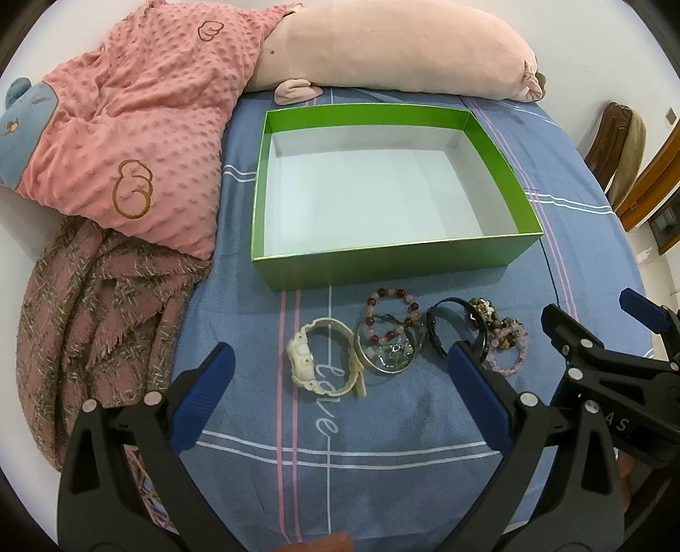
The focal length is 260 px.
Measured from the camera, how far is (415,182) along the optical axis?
1.023 ft

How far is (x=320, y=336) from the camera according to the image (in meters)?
0.237

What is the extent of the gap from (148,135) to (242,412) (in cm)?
30.1

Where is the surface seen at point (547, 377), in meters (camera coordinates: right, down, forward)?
(0.237, 0.122, 0.210)

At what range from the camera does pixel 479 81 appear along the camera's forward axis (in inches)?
13.99

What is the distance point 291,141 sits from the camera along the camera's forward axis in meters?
0.311

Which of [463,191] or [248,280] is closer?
[248,280]

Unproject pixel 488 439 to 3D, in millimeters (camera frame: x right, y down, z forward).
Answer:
(51, 58, 65)

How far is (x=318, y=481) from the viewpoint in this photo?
0.179 m

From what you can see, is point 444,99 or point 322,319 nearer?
point 322,319

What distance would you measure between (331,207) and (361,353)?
0.542 ft

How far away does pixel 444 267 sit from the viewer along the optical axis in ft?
0.817

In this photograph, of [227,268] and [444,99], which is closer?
[227,268]

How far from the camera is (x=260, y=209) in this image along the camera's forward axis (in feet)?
0.745

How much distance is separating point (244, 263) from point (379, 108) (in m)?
0.247

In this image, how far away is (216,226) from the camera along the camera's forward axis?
0.270m

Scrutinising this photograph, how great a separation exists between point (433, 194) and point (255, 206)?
0.711 feet

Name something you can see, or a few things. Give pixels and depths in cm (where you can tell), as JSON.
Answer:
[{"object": "salmon dotted blanket", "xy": [128, 115]}, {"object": "brownish-pink woven throw", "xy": [85, 314]}, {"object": "black wristband watch", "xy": [442, 327], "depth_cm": 24.0}, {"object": "silver metal bangle", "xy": [387, 353]}, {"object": "cream plastic wristwatch", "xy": [304, 361], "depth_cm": 18.8}, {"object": "long pale pink plush pillow", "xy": [404, 47]}]
